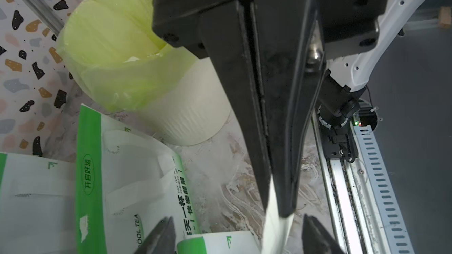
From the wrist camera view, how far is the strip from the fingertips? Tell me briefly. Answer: Straight-line range from the fingertips to the strip: 0.6 in.
